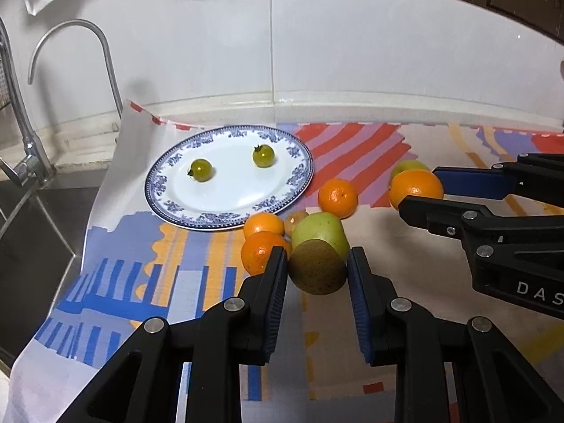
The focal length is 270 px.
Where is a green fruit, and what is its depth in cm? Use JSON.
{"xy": [201, 169], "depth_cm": 30.6}
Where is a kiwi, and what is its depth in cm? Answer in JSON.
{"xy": [316, 268], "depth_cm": 11.1}
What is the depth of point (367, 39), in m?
0.367
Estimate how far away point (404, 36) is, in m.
0.364
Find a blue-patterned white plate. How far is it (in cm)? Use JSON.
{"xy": [240, 189], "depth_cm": 30.8}
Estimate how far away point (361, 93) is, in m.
0.423
